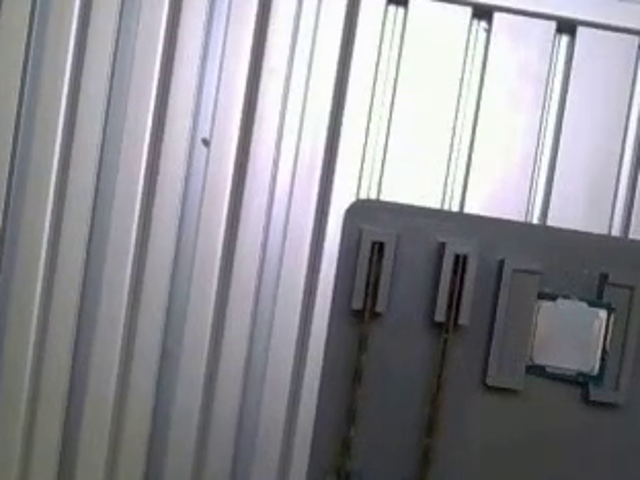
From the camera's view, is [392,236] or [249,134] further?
[249,134]

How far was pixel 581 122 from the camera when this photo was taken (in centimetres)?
37.0

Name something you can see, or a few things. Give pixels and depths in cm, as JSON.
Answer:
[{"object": "grey fixture", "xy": [569, 464], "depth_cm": 35.7}, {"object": "processor chip", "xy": [573, 339], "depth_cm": 35.1}]

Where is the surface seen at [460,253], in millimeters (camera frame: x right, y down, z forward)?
(60, 6, 343)

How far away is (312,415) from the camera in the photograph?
370mm

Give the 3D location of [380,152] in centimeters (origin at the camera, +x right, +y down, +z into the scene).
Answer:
(2.8, -3.9, 37.5)

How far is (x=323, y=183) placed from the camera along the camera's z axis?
37.6 cm

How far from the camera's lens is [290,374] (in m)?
0.372

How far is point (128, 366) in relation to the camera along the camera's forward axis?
0.377m

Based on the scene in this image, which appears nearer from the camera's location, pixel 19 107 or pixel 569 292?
pixel 569 292

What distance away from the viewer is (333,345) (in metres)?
0.364

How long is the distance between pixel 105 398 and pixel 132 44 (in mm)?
163

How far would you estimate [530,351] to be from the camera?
0.354 metres

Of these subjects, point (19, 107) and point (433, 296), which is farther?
point (19, 107)

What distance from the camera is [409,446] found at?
0.360 metres

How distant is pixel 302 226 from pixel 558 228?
11.7cm

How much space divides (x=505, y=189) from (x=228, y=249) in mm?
130

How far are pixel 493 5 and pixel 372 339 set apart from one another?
161 mm
